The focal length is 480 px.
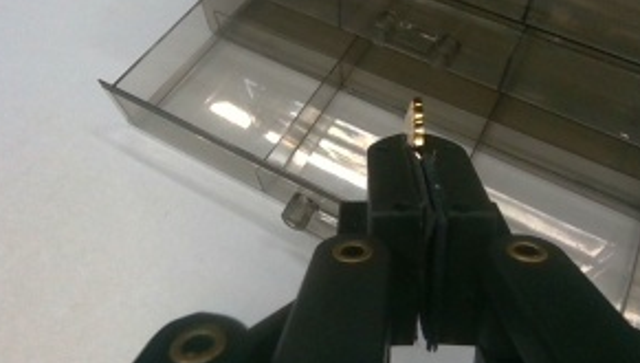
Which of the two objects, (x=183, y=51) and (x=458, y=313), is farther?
(x=183, y=51)

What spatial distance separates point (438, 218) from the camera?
3.12 inches

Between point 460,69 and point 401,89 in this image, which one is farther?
point 401,89

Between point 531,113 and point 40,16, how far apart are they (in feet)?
0.868

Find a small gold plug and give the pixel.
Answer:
(418, 122)

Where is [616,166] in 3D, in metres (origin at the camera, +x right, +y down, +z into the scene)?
(0.123, -0.006, 0.187)

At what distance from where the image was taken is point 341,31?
0.216m

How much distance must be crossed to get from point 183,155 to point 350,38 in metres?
0.092

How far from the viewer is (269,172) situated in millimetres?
179

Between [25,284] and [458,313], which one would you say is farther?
[25,284]

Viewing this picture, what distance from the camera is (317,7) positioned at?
19.5cm

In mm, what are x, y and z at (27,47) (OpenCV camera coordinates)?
(-153, -71, 261)

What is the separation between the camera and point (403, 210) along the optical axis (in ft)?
0.264

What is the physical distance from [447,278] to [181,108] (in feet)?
0.595

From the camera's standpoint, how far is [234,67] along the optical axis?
242 millimetres

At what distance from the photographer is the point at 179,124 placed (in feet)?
0.628

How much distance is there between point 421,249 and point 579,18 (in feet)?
0.337

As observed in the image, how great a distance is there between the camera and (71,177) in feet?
0.711
